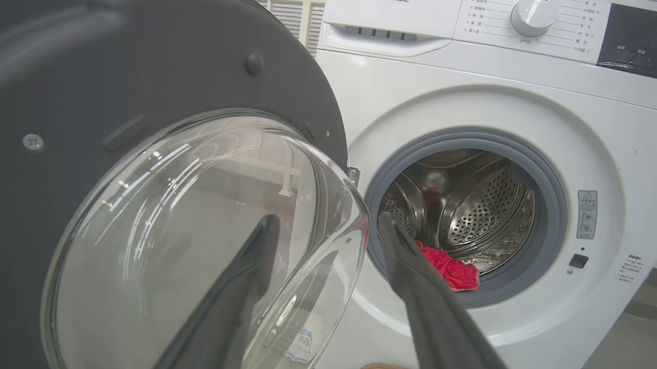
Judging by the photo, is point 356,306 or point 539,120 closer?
point 539,120

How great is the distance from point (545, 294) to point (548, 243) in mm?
102

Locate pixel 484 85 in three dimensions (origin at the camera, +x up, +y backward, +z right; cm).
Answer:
(14.8, -39.0, 23.4)

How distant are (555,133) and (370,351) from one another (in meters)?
0.543

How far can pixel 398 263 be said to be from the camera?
0.079 m

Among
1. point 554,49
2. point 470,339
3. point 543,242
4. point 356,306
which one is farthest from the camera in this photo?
point 356,306

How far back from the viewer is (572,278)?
1.396ft

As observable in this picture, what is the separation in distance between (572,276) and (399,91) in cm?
43.7

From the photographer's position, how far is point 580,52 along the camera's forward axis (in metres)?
0.350

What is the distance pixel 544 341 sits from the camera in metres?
0.444

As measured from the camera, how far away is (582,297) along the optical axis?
0.417m

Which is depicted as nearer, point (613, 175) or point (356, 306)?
point (613, 175)

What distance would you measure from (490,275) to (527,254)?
0.086m

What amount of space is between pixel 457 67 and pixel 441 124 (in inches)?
3.35

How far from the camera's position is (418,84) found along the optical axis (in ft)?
1.352

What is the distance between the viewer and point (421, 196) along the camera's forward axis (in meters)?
0.815

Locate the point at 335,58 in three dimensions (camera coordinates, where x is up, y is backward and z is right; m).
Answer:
(0.207, -0.434, 0.010)

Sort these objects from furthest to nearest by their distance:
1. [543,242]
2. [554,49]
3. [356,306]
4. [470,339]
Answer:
[356,306], [543,242], [554,49], [470,339]

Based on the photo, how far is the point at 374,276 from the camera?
1.724ft

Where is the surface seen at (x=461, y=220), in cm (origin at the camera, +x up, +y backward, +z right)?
(-11.3, -78.6, 40.7)

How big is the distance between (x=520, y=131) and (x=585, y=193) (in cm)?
14.5

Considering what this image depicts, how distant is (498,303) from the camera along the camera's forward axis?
1.551 feet
